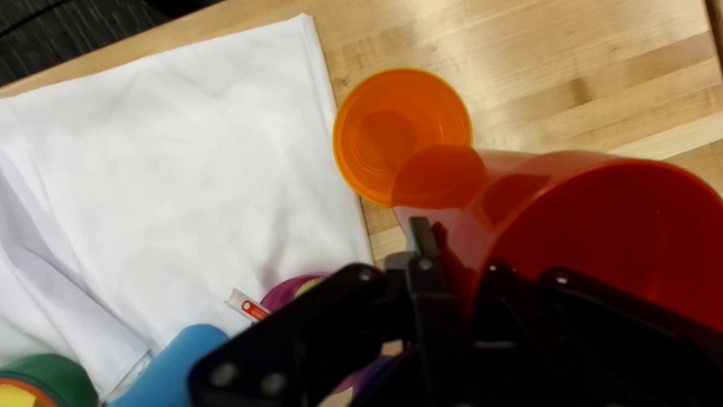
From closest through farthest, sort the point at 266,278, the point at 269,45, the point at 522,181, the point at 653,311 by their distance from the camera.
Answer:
the point at 653,311 → the point at 522,181 → the point at 269,45 → the point at 266,278

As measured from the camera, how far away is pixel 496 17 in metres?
0.396

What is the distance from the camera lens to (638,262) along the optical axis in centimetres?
18.0

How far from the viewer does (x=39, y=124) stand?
39.3 centimetres

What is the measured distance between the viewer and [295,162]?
405 millimetres

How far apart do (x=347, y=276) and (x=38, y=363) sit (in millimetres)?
445

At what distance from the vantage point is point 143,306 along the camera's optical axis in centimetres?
42.2

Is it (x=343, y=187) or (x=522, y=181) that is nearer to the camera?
(x=522, y=181)

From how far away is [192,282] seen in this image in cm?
42.1

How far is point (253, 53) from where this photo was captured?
0.389 meters

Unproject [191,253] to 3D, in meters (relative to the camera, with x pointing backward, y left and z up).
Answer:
(-0.417, 0.172, -0.050)

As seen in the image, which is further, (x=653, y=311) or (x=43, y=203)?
(x=43, y=203)

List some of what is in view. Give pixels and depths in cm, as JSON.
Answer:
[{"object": "white cloth", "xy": [170, 169], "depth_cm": 40.5}]

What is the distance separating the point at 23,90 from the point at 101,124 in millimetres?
80

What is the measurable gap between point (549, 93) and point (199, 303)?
41.0cm

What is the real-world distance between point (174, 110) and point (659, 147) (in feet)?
1.572

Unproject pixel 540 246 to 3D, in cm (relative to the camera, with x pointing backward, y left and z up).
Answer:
(-19.3, -8.3, -2.0)

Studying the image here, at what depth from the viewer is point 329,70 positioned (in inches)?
15.72
